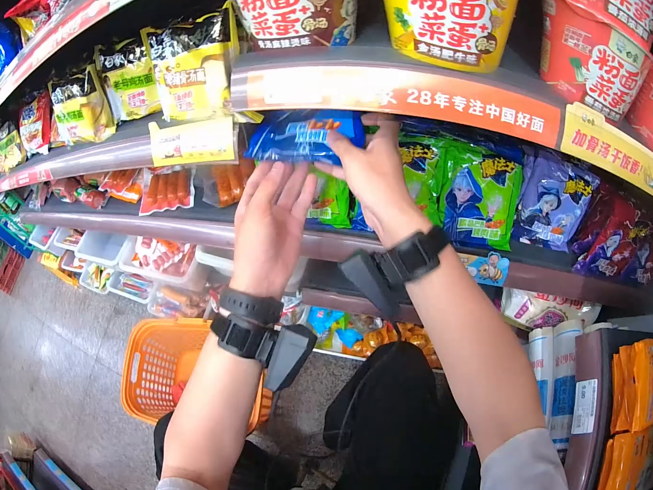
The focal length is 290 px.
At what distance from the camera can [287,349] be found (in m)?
0.26

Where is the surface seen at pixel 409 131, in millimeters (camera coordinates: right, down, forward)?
(117, -158, 373)

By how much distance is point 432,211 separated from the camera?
408mm

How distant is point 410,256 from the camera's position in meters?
0.24

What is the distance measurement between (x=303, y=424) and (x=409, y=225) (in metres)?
0.81

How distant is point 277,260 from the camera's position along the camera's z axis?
28.5cm

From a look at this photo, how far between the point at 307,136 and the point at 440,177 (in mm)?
193

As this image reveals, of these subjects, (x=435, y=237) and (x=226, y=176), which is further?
(x=226, y=176)

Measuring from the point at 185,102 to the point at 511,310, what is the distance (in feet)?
2.22

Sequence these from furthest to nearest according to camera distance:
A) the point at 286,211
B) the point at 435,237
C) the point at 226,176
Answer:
1. the point at 226,176
2. the point at 286,211
3. the point at 435,237

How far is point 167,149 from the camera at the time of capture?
329 mm

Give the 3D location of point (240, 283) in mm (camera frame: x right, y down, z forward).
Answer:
(-83, 37, 271)

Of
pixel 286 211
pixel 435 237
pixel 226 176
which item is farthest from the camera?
pixel 226 176

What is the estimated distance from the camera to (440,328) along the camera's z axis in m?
0.24

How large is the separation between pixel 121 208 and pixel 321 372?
758 mm

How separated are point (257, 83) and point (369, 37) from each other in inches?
5.32

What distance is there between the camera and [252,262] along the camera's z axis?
0.884 feet

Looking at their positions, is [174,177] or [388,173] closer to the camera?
[388,173]

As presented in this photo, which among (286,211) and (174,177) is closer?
(286,211)

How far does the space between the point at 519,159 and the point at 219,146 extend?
16.46 inches

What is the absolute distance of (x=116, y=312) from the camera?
3.450 ft

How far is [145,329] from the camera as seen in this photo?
2.342 ft

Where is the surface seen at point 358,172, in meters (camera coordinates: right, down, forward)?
(0.029, -0.067, 0.262)
